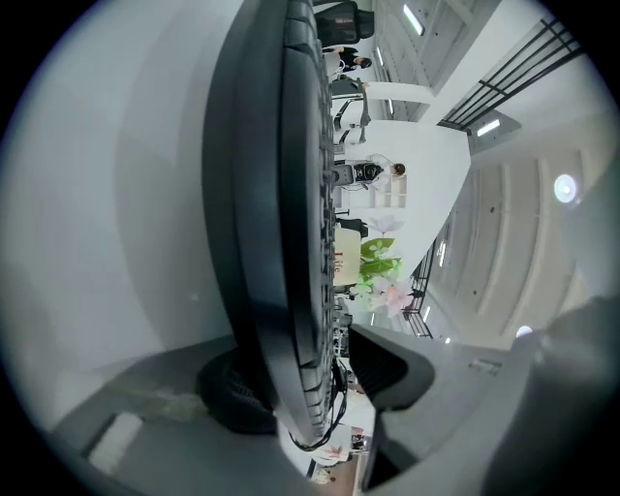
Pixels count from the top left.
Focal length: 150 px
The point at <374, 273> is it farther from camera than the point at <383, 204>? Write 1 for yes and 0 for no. 0
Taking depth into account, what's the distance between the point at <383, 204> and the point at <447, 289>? 5.88 meters
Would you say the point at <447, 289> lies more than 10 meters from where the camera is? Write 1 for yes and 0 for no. 0
